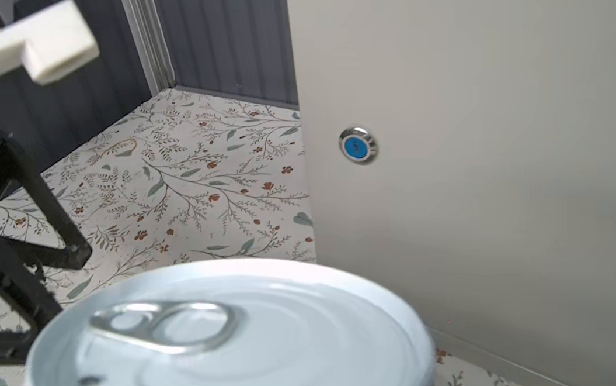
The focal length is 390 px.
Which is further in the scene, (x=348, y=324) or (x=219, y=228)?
(x=219, y=228)

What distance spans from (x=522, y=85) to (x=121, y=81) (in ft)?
2.508

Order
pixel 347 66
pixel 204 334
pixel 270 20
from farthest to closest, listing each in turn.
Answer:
1. pixel 270 20
2. pixel 347 66
3. pixel 204 334

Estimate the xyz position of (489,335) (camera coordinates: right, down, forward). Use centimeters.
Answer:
(12.5, 9.4, 31.9)

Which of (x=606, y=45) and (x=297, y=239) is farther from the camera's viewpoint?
(x=297, y=239)

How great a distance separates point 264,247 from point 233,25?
0.429 m

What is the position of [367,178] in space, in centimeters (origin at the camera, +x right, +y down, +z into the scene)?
(3.8, -1.1, 28.5)

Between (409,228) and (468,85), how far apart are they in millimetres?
108

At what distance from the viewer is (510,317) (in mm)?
301

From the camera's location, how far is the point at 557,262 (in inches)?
10.18

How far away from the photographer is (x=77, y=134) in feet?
2.294

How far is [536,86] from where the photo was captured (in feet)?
0.672

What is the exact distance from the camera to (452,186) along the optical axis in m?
0.258

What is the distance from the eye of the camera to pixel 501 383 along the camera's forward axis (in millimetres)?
335

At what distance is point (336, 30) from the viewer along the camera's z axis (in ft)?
0.755

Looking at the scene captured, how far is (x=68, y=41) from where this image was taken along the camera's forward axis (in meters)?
0.146

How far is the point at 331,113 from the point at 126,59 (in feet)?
2.202

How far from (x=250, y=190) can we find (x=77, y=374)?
461 millimetres

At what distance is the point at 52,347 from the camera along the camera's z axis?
7.3cm

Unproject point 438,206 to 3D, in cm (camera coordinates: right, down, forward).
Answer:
(8.0, 0.7, 27.2)

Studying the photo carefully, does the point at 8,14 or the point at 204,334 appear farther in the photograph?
the point at 8,14

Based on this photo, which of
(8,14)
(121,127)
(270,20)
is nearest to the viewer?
(8,14)

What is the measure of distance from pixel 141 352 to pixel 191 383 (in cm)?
1.3
